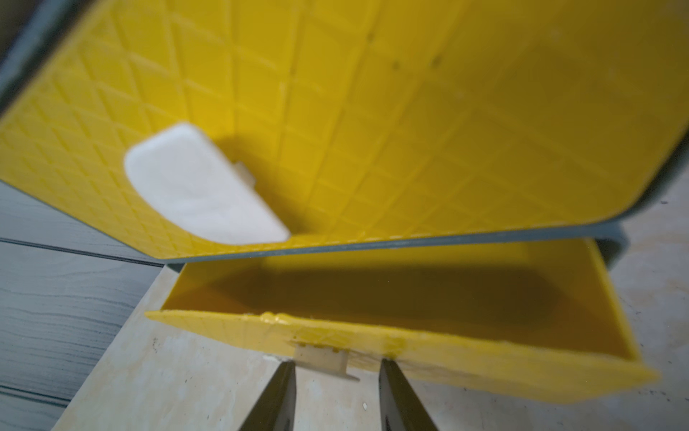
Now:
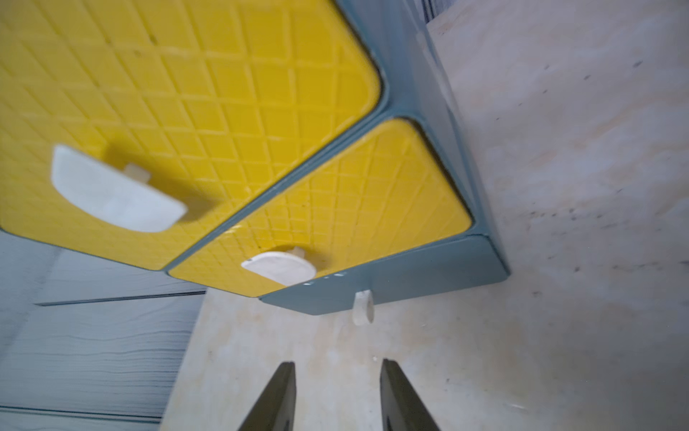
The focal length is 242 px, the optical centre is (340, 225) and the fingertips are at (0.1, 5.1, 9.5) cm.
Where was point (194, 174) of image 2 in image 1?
[314, 200]
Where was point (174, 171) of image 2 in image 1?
[290, 189]
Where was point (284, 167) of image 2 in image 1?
[431, 232]
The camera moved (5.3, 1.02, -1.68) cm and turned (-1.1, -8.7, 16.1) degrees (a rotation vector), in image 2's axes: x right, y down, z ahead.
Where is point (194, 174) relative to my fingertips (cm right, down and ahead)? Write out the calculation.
Match in image 1: (314, 200)
Lens distortion: small
Without the rotation = (314, 200) rotated by (1.1, 8.7, -16.1) degrees = (344, 199)
Shift in x = 344 - 194 = 150 px
Pixels from centre = 344 - 340 = 4 px
Depth = (focal length * move right - pixels from centre * move ahead) / shift = (242 * 5.3 - 4 * (-1.68)) / 150 = (1282.6 - (-6.72)) / 150 = 1289.32 / 150 = 8.6 cm
Right of the camera = (x - centre x) * depth / focal length = (194 - 340) * 8.6 / 242 = -5.2 cm
Down from the camera = (y - centre y) * depth / focal length = (174 - 225) * 8.6 / 242 = -1.8 cm
From the fingertips = (right, down, depth) - fingertips = (-5.2, -1.8, 8.6) - (0.1, 5.1, 9.5) = (-5.3, -6.9, -0.9) cm
If I closed now, would that point be between the fingertips? no
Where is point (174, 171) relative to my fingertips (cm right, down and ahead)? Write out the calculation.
Match in image 1: (290, 189)
Lens distortion: small
Without the rotation = (290, 189) rotated by (1.1, 8.7, -16.1) degrees = (318, 195)
Shift in x = 318 - 174 = 144 px
Pixels from centre = 318 - 340 = -22 px
Depth = (focal length * move right - pixels from centre * move ahead) / shift = (242 * 5.3 - (-22) * (-1.68)) / 144 = (1282.6 - 36.96) / 144 = 1245.64 / 144 = 8.7 cm
Right of the camera = (x - centre x) * depth / focal length = (174 - 340) * 8.7 / 242 = -6.0 cm
Down from the camera = (y - centre y) * depth / focal length = (171 - 225) * 8.7 / 242 = -1.9 cm
From the fingertips = (right, down, depth) - fingertips = (-6.0, -1.9, 8.7) - (0.1, 5.1, 9.5) = (-6.1, -7.0, -0.8) cm
If I closed now, would that point be between the fingertips? no
